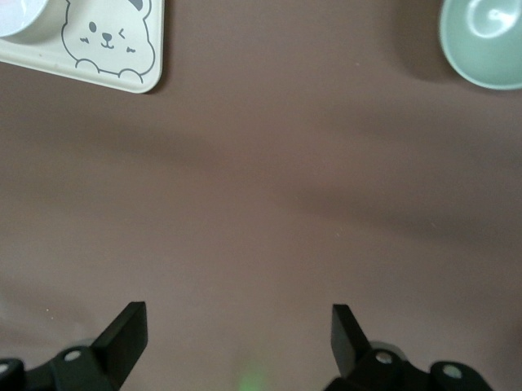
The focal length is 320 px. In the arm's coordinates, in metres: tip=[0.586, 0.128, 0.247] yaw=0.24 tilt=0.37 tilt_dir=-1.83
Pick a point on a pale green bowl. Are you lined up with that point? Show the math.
Pale green bowl: at (481, 30)
Going straight down, the gripper lands at: (289, 159)
Error right in the image ≈ 0.176 m
Error up in the image ≈ 0.139 m
Image right, in the arm's axes = (cos(yaw), sin(yaw)) = (cos(0.24), sin(0.24)) = (0.971, 0.238)
Image up, in the arm's axes = (-sin(yaw), cos(yaw)) = (-0.238, 0.971)
Move = error right × image right + error up × image up = 0.176 × (0.971, 0.238) + 0.139 × (-0.238, 0.971) = (0.138, 0.177) m
New position = tip + move = (0.586, 0.128) + (0.138, 0.177) = (0.724, 0.305) m
Distance to move = √(0.138² + 0.177²) = 0.224 m
Lined up (within 0.02 m)? 0.224 ≥ 0.02, so no
